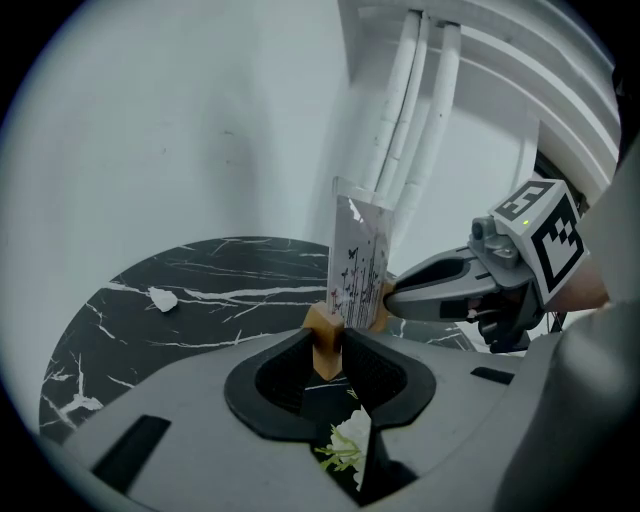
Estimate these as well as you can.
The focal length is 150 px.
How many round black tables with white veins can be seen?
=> There is one round black table with white veins.
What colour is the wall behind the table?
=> The wall is white.
How much distance separates the camera from the point at (x=189, y=248)? I need it in centimeters.
=> About 30.0 centimeters.
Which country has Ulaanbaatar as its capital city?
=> Ulaanbaatar is the capital of Mongolia.
What depth would a depth sensor at the camera report for the black marble counter at (x=200, y=291)? I need it in centimeters.
=> About 21.5 centimeters.
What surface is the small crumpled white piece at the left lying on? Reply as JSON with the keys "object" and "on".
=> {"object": "small crumpled white piece", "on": "marble-patterned tabletop"}
